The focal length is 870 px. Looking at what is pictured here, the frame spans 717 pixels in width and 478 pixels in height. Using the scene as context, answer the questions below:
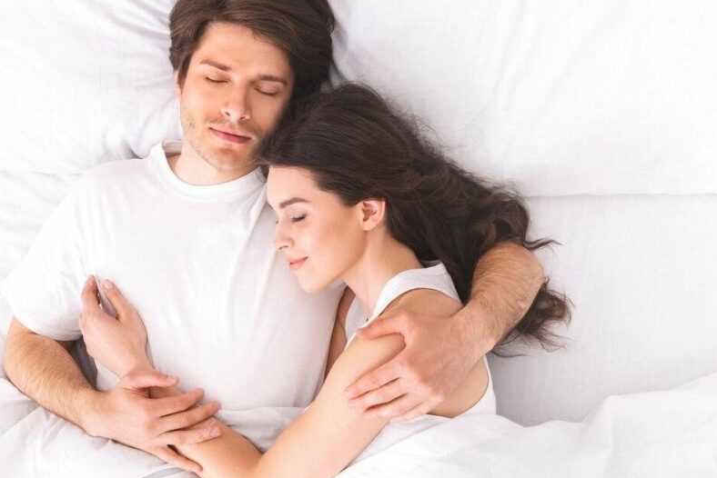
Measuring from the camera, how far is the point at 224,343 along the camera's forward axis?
70.2 inches

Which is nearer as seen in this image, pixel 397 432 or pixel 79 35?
pixel 397 432

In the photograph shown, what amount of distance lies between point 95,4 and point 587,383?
54.0 inches

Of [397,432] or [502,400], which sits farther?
[502,400]

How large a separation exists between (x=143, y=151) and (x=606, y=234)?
3.54 feet

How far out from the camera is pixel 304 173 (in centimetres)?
169

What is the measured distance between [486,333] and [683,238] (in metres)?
0.58

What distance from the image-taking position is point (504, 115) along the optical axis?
1.87 metres

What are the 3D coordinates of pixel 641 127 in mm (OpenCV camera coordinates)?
(596, -235, 1848)

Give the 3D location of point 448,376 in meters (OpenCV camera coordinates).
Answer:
(0.16, 0.25, 1.55)

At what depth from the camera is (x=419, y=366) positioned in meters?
1.49

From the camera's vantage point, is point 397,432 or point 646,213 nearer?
point 397,432

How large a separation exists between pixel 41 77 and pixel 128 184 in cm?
33

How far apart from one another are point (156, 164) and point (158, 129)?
0.40ft

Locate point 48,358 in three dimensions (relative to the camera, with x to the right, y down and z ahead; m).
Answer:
(-0.65, 0.25, 1.82)

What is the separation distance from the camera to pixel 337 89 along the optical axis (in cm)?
182

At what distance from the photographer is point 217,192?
1.88 metres

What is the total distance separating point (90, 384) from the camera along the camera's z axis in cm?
187

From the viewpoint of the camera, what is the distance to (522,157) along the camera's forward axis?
1.89 meters

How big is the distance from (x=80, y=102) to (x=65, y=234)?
1.05 feet

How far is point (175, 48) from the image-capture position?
1910 millimetres
